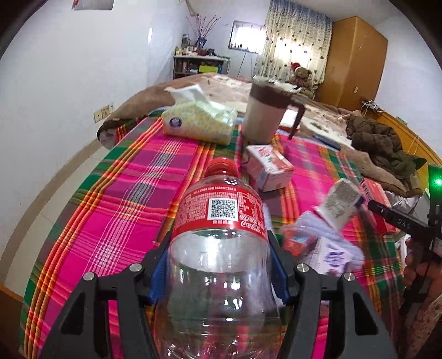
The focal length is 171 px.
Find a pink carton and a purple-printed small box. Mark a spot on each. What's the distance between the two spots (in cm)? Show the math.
Pink carton: pixel (270, 167), depth ~ 22.7 cm
Purple-printed small box: pixel (332, 255), depth ~ 13.2 cm
Offset in the image plane ~ 10.5 cm
Depth offset = 22.7 - 13.2 = 9.5 cm
Straight-line distance = sqrt(offset in the image plane**2 + depth offset**2) = sqrt(10.5**2 + 9.5**2) = 14.2 cm
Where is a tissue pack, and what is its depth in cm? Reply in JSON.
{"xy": [197, 121], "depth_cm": 28.1}
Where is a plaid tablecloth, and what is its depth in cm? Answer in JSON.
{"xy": [125, 193], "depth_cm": 19.4}
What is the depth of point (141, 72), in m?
1.254
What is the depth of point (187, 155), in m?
0.268
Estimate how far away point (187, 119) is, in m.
0.281
